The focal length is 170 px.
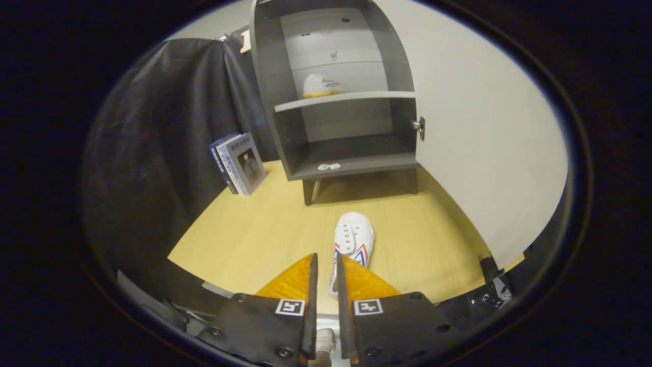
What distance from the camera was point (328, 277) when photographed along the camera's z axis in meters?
0.30

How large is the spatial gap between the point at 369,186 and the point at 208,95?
3.260 feet

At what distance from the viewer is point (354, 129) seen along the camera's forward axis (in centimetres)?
60.9

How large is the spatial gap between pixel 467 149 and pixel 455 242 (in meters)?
0.25

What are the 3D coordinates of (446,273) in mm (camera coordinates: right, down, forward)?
(241, 198, 237)

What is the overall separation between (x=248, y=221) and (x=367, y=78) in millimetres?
709

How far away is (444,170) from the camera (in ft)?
0.89

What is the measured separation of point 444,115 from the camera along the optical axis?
0.22 meters

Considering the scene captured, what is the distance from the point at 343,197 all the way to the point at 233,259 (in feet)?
1.27

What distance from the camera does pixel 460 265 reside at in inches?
9.49

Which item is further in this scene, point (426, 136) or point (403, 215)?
point (403, 215)

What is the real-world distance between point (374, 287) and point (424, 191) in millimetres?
469

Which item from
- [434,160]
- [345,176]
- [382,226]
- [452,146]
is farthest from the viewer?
[345,176]

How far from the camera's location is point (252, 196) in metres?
0.61

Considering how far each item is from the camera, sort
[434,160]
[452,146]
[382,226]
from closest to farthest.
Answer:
1. [452,146]
2. [434,160]
3. [382,226]

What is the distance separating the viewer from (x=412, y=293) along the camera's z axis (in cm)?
6.5

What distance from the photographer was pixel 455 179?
0.24 meters

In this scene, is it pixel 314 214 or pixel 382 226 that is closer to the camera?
pixel 382 226

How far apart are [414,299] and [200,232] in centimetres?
67.1

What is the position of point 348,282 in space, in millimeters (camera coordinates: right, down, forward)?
(12, 71, 95)

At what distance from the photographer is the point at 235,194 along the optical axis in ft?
2.12

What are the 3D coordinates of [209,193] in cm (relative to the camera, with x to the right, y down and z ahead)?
(-62.4, 2.0, 70.2)

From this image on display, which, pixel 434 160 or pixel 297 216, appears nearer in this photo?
pixel 434 160
